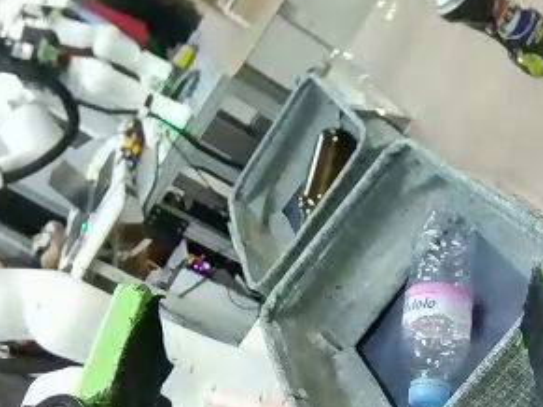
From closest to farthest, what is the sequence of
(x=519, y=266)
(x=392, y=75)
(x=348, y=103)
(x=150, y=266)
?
(x=519, y=266)
(x=348, y=103)
(x=392, y=75)
(x=150, y=266)

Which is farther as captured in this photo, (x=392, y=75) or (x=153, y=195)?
(x=153, y=195)

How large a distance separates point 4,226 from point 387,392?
4.470 m

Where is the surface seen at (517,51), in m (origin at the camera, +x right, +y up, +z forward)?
(0.228, 0.139, 0.589)

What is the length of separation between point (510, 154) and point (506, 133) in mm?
26

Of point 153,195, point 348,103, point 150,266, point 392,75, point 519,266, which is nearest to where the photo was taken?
point 519,266

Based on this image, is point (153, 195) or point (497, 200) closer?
point (497, 200)

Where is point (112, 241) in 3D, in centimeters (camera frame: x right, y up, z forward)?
(-55.2, -13.8, 232.5)

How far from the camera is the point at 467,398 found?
372mm

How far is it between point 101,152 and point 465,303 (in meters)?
2.432

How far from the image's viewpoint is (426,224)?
60.8cm

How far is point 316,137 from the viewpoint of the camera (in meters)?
0.924

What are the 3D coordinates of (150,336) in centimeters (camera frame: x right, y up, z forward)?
(-2.5, -2.8, 13.9)

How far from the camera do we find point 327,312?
64.5 centimetres

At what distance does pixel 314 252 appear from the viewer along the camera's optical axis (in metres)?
0.636

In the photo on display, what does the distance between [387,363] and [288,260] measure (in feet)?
0.552

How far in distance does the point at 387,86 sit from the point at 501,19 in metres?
0.315

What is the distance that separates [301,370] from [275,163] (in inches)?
16.49

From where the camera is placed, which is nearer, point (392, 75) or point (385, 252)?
point (385, 252)

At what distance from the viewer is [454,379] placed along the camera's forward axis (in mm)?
498

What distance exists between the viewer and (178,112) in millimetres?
2323

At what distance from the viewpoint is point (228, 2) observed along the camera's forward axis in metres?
2.253

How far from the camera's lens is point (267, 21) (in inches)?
81.32
